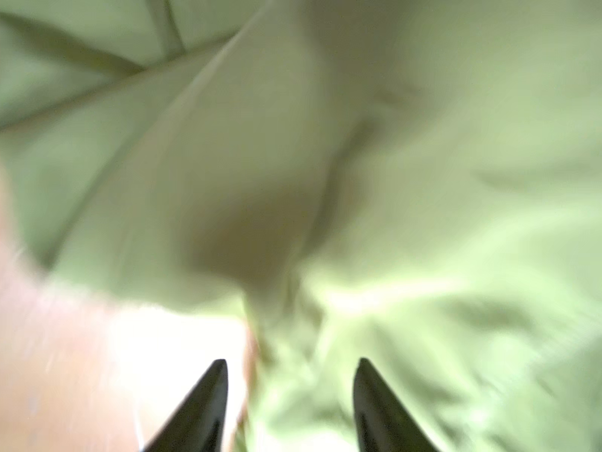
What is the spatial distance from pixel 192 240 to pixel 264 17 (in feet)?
0.322

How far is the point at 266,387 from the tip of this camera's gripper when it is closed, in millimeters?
85

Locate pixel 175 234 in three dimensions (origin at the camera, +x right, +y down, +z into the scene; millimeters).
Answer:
(-61, 4, 121)

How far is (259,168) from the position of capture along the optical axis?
125 mm

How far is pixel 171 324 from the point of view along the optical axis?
13.3cm

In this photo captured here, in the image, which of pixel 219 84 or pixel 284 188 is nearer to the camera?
pixel 219 84

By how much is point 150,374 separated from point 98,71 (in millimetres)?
141

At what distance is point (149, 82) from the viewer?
10.1 centimetres

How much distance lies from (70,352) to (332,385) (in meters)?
0.154

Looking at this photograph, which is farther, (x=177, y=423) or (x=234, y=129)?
(x=234, y=129)

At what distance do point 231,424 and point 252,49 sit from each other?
20.5 cm

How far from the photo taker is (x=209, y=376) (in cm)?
7.7

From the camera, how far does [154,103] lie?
0.338ft

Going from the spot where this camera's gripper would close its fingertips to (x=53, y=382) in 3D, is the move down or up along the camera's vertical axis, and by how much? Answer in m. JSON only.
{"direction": "down", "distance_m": 0.022}

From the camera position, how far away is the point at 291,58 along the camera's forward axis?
0.379ft

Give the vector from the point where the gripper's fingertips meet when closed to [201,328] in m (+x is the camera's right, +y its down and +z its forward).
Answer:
(-0.051, 0.001, 0.046)

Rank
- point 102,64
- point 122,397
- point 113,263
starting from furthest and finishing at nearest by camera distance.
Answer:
point 122,397
point 113,263
point 102,64

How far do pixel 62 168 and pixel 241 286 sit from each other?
9.3 cm

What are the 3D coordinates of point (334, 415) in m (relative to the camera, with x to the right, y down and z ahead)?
(0.023, 0.127, 0.182)

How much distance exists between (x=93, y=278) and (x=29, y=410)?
78mm

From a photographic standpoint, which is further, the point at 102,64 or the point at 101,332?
the point at 101,332

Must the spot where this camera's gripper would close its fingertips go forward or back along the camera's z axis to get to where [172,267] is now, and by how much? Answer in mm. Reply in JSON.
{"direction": "forward", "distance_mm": 32}

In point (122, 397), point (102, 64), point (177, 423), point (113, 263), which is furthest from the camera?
point (122, 397)

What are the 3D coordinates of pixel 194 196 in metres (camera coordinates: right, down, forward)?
(-0.051, -0.013, 0.119)

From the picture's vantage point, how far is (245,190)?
0.412ft

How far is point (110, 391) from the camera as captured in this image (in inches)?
5.23

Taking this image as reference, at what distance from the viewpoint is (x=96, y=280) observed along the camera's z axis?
0.379 feet
